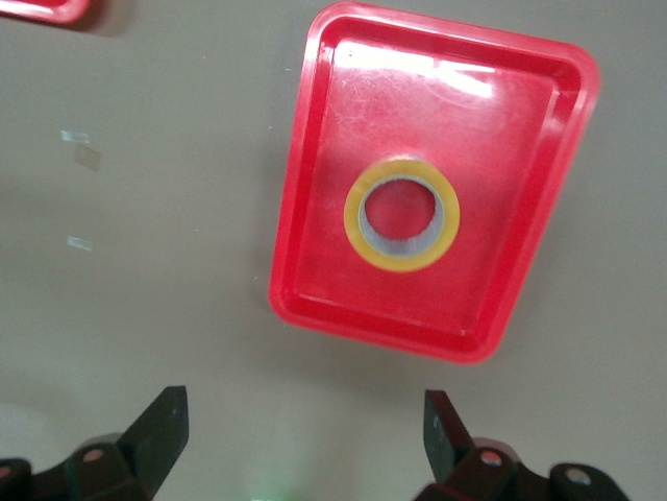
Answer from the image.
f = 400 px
Question: A puck slides from the plain red tray at (492,104) horizontally toward the left border of the image. Will it go over the image's central vertical line?
Answer: Yes

Question: Suppose the right arm holds the plain red tray at (492,104) and the left arm holds the tape, each across its width. Which arm has its fingers farther apart, right arm or left arm?
Answer: Right arm

